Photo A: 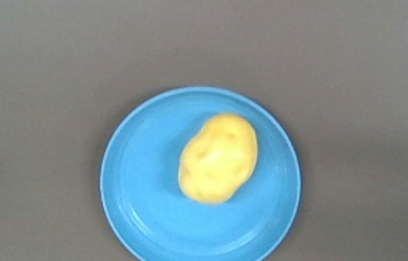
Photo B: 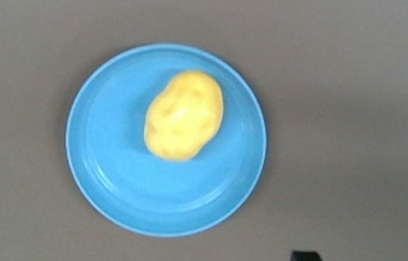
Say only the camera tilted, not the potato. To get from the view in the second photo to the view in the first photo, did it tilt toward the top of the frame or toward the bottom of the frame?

toward the top of the frame

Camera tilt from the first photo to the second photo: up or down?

down

